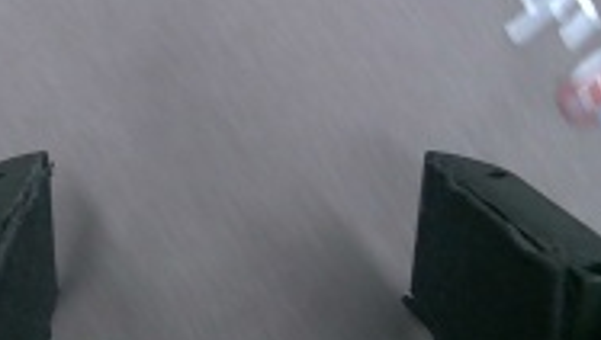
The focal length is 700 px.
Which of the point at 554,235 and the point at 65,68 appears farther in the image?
the point at 65,68

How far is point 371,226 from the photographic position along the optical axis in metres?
0.131

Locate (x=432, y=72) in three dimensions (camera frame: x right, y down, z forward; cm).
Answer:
(2.8, -2.1, 15.8)

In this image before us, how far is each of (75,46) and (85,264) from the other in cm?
4.8

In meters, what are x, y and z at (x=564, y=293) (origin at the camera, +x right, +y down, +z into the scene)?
(0.026, 0.012, 0.077)

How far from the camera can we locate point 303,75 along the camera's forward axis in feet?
0.480

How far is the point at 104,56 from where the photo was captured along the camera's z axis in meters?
0.136

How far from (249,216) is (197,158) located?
0.014 meters

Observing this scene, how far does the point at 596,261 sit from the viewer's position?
0.077m

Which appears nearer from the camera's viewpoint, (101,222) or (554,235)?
(554,235)

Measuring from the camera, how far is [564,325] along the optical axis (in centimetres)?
7.6

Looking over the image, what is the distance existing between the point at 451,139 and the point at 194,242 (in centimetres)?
5.9

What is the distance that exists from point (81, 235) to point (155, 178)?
1.8 centimetres

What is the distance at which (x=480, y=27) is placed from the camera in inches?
6.57

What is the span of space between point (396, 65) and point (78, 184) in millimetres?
75

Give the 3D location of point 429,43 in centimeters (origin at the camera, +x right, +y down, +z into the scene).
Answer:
(2.8, -2.8, 16.3)

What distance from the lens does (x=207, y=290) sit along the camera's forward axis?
0.115 m

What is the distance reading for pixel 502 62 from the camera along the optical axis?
16.3 cm

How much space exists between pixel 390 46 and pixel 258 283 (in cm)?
6.9

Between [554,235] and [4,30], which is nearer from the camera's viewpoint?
[554,235]

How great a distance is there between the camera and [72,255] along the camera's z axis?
0.365ft
